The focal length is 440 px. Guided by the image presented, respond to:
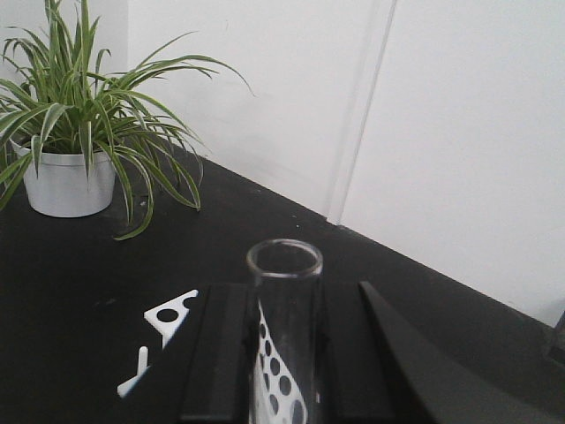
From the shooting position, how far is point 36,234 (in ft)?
2.361

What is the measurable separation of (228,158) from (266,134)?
0.143 meters

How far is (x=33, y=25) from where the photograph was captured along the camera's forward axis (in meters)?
0.997

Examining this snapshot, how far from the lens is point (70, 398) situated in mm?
470

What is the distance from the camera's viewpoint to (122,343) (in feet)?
1.801

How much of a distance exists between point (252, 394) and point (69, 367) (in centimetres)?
49.7

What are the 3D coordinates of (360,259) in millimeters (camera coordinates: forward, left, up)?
(821, -149, -117)

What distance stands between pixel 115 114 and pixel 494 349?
2.335 ft

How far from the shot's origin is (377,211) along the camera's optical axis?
87.3 cm

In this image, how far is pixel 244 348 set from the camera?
9.4cm

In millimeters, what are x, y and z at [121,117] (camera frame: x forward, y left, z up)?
(746, 273, 135)

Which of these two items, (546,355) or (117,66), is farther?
(117,66)

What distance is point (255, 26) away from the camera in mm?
929

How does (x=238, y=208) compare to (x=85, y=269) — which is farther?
(x=238, y=208)

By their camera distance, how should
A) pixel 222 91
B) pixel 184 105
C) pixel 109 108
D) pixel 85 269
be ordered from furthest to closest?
pixel 184 105
pixel 222 91
pixel 109 108
pixel 85 269

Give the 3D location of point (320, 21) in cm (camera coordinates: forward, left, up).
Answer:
(83.4, -7.5, 33.4)

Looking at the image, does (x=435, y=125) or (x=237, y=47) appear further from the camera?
(x=237, y=47)

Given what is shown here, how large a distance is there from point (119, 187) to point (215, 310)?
0.863 metres

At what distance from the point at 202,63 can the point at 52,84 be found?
1.294 feet

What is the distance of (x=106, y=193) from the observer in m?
0.809

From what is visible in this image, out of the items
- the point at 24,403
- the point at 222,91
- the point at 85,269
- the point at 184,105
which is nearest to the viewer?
the point at 24,403

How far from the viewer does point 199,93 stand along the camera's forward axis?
3.549ft

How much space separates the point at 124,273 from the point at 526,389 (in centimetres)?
59.4
